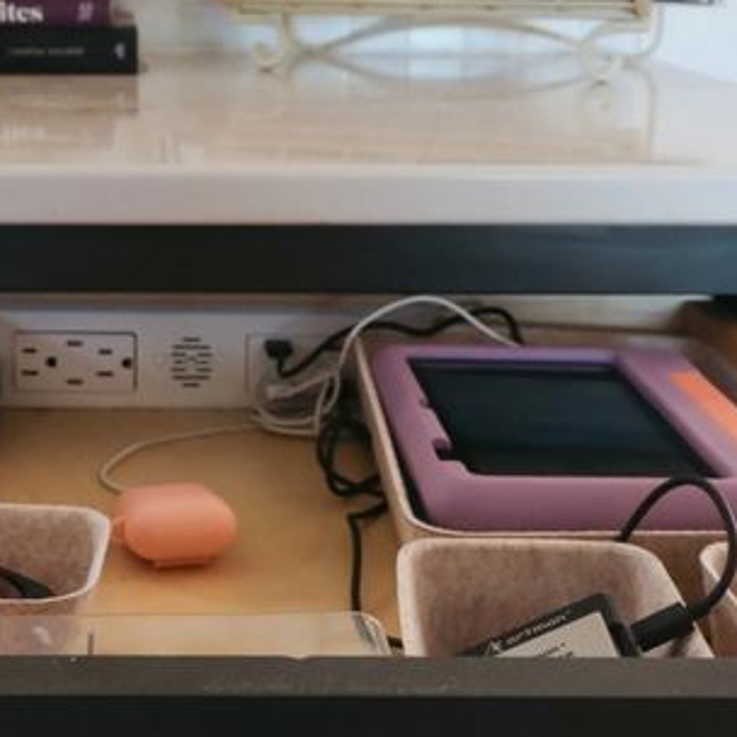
distance the electrical outlet plate @ (146, 350) and the felt storage bin @ (522, 587)
Roughly is fine.
About 313 millimeters
